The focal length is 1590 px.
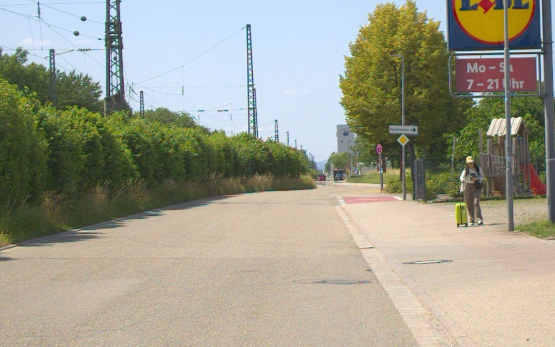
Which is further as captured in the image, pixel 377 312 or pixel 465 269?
pixel 465 269

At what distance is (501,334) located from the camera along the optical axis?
1481 centimetres

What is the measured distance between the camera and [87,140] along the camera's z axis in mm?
47897

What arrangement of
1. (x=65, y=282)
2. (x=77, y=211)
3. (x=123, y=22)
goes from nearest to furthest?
1. (x=65, y=282)
2. (x=77, y=211)
3. (x=123, y=22)

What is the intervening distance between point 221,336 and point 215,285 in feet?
21.9

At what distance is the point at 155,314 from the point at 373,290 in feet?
13.9

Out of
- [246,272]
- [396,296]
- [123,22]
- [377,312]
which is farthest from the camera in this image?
[123,22]

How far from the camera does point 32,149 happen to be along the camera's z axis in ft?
118

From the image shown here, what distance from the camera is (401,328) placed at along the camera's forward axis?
1598 cm

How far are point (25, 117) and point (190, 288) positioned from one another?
47.2ft

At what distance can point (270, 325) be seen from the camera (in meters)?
16.3

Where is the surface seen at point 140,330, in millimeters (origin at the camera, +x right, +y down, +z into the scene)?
(-1364, 1554, 15809)

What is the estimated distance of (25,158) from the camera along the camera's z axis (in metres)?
35.6

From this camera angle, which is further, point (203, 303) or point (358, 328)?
point (203, 303)

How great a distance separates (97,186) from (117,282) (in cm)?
2763

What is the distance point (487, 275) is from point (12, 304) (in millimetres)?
7250

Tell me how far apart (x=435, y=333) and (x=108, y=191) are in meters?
36.5

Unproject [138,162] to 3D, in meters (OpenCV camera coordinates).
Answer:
(-5.09, -0.39, 58.15)

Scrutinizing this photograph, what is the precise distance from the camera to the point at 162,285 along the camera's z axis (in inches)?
861

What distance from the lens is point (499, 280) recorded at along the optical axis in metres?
21.7

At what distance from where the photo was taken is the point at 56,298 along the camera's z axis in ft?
65.6

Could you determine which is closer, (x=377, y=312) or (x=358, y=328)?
(x=358, y=328)

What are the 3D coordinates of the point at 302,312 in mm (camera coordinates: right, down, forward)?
(287, 1559, 17864)
